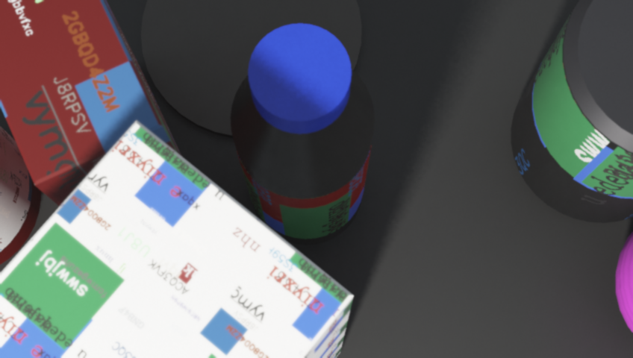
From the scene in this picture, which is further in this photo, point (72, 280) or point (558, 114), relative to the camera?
point (558, 114)

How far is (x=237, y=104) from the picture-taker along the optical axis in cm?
34.5

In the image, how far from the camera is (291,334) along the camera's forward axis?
0.821ft

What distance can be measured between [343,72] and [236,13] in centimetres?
17.5

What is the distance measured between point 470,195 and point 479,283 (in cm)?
3.8

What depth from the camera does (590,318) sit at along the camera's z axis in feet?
1.447

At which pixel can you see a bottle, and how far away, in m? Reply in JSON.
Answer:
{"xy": [303, 133], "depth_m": 0.320}

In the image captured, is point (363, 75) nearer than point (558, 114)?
No

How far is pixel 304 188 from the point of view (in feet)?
1.132

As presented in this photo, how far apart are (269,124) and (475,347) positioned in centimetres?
16.6

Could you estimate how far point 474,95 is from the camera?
464 millimetres

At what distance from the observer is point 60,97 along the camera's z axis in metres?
0.290

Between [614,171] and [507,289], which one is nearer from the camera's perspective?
[614,171]

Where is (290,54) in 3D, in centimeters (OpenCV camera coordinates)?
(-0.8, -3.6, 30.7)

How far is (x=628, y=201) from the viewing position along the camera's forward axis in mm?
404

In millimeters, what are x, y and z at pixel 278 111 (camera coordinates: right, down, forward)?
(-11, -19, 303)

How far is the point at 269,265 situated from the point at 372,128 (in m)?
0.106

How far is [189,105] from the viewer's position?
18.10 inches
